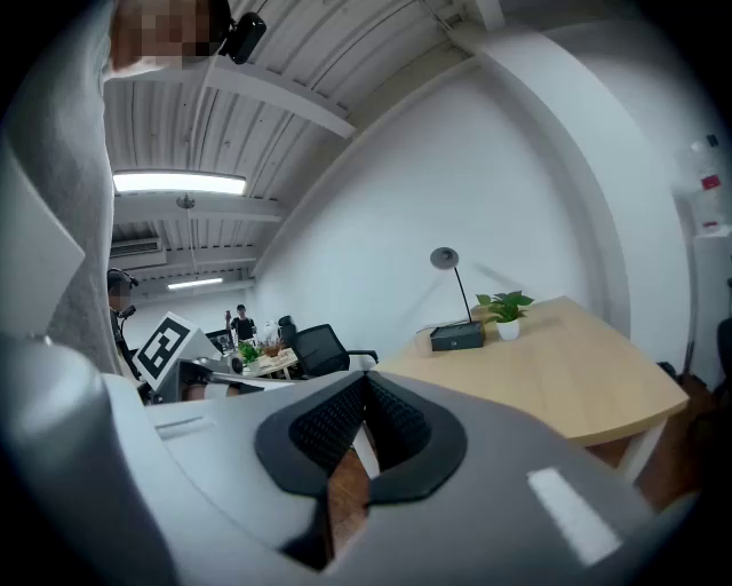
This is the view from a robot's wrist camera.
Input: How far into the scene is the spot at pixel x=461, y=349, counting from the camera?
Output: Depth: 0.67 m.
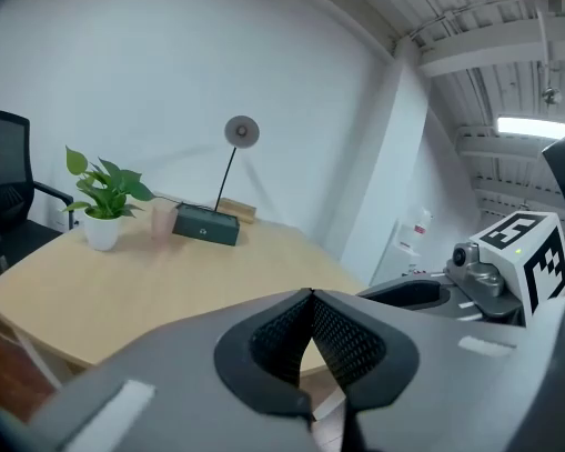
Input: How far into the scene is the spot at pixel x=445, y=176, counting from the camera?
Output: Depth: 1.92 m.
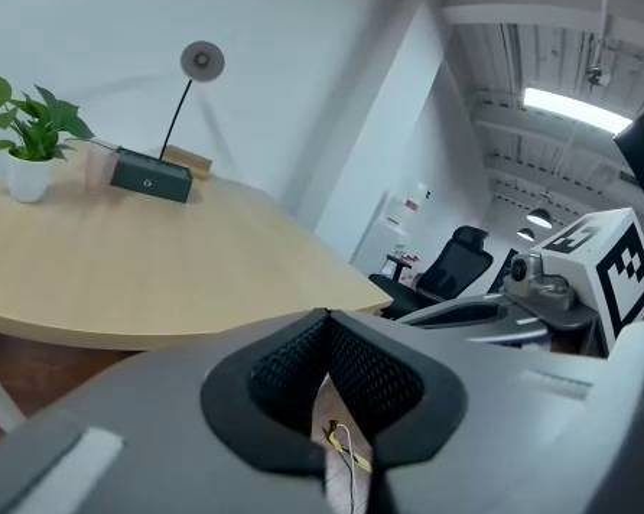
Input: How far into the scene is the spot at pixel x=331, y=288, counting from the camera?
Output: Depth: 0.55 m.
